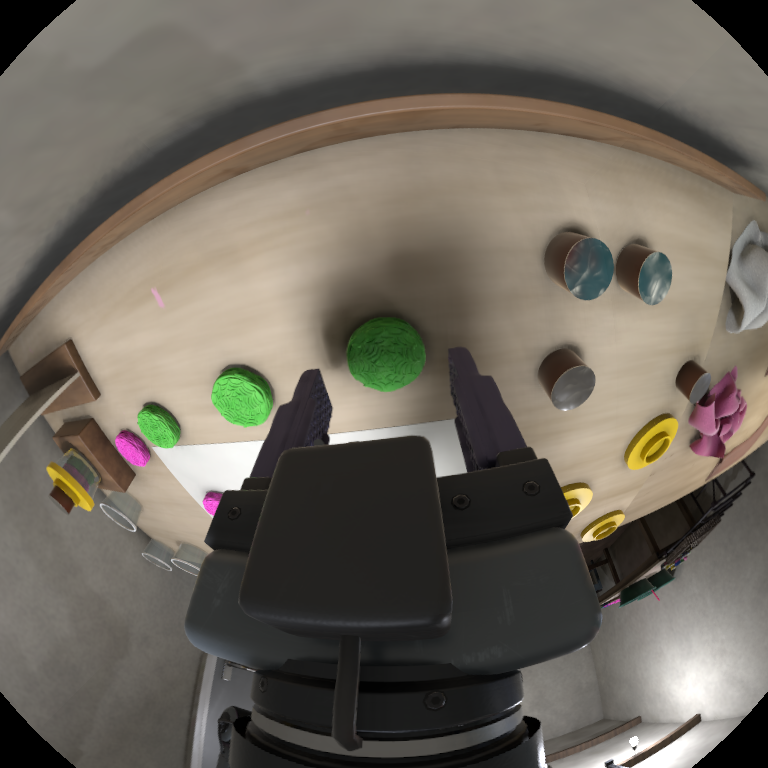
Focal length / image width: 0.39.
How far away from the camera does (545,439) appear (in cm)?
23.4

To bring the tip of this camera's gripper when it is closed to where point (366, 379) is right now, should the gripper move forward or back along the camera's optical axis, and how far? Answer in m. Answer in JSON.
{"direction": "forward", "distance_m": 0.025}

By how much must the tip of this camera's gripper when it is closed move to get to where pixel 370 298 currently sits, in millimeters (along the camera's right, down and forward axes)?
(-9, -48, 10)

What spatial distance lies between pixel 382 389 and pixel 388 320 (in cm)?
4.5

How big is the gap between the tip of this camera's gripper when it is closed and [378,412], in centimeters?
6.2

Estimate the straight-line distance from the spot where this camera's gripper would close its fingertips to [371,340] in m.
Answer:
0.026

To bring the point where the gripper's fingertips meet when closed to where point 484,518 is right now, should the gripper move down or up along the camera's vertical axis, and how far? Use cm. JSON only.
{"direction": "down", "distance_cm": 3.2}

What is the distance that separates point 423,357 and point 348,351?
0.147ft

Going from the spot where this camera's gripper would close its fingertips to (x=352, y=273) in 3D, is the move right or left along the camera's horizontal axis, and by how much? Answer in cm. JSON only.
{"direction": "left", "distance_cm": 1.9}

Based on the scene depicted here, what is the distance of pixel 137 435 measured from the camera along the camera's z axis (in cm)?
24.2

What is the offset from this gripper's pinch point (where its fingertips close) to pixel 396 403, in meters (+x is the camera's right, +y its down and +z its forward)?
(0.007, 0.016, 0.053)

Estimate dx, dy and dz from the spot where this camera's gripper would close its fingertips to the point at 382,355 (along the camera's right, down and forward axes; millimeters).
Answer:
(-2, -15, 14)

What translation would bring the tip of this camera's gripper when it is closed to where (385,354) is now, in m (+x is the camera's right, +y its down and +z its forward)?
(-0.001, -0.015, 0.014)

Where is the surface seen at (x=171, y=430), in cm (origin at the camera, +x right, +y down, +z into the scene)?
(-19.0, 4.2, 21.6)

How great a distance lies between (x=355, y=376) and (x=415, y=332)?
45 mm

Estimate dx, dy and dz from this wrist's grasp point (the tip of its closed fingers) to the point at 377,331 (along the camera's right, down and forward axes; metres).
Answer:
(-0.005, -0.027, 0.007)

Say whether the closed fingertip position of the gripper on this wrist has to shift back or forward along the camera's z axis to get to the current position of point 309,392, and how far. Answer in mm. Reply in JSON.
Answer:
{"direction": "back", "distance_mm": 23}

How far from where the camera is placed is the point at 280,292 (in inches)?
6.50

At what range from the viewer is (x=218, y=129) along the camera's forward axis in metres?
0.094

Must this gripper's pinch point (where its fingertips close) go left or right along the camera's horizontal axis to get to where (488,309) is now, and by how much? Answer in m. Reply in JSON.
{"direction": "right", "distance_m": 0.063}
